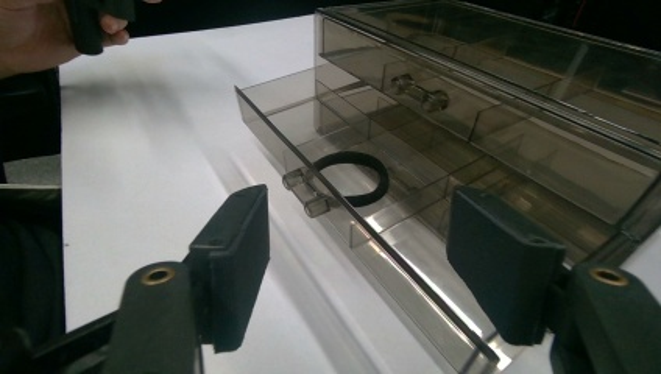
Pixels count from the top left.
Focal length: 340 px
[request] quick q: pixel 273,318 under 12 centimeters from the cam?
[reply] nope
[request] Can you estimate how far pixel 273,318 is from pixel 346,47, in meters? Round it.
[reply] 0.18
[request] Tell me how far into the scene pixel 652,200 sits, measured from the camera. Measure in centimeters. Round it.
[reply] 12
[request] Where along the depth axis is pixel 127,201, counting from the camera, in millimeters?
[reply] 240
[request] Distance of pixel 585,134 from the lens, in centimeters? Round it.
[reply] 13
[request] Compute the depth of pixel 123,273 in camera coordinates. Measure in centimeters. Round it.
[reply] 19
